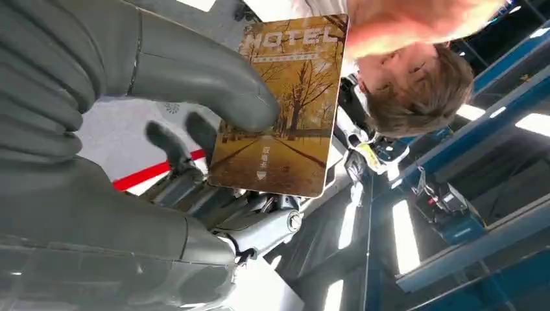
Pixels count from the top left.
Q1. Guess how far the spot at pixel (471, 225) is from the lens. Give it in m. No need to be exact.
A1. Roughly 1.84 metres

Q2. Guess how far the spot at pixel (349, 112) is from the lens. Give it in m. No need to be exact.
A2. Roughly 1.87 metres

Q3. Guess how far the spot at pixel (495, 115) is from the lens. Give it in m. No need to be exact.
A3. Roughly 3.12 metres

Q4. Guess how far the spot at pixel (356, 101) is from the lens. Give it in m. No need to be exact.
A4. Roughly 1.87 metres

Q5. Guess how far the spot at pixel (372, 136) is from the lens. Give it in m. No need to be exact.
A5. Roughly 1.88 metres

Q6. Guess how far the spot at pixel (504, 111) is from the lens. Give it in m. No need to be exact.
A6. Roughly 3.11 metres

